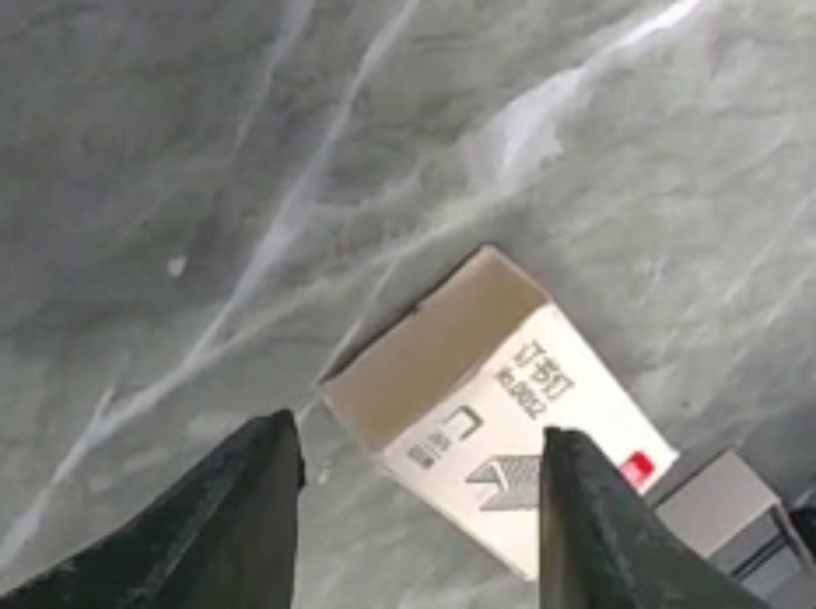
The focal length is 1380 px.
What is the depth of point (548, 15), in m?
0.163
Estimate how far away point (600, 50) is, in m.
0.172
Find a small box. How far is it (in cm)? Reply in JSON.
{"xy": [457, 393], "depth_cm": 17.5}
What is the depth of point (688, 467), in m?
0.253
